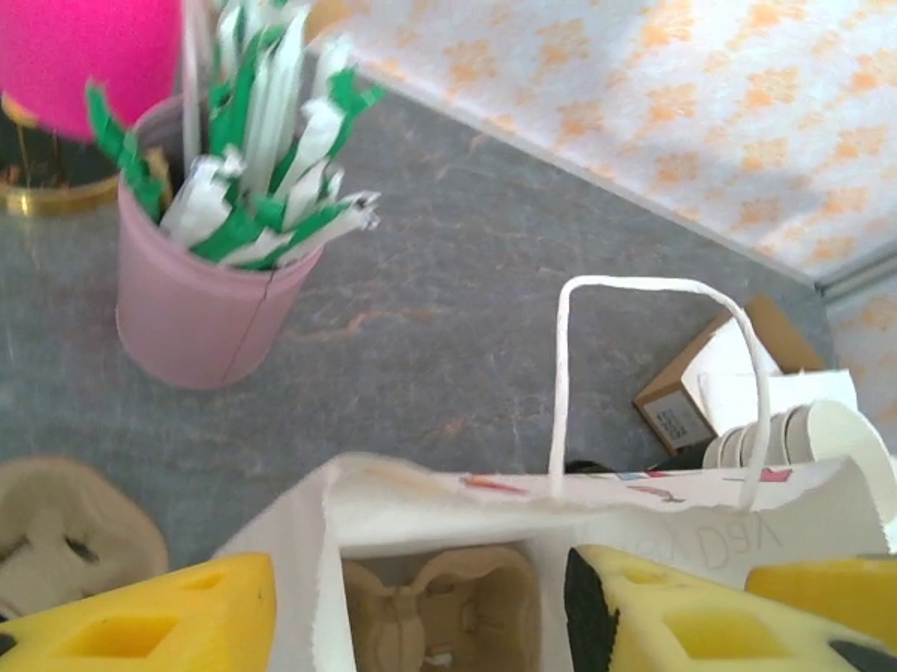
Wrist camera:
[request] If you sort the pink cup near (199, 322) and the brown pulp cup carrier near (445, 642) by x ascending, which is at index 0, the brown pulp cup carrier near (445, 642) or the pink cup near (199, 322)?
[reply] the pink cup
[request] To drag the white printed paper gift bag near (719, 523) away from the centre of the photo, which way should it be pulled, left or right?
[reply] right
[request] From the camera's perspective, is 'to the right of the pink cup near (199, 322)' a wrong description of where the brown pulp cup carrier near (445, 642) is?
[reply] no
[request] Of the two upright gridlines in a rule-of-thirds overlay, which one, right or left, is closer to the white printed paper gift bag near (719, 523)?
[reply] right
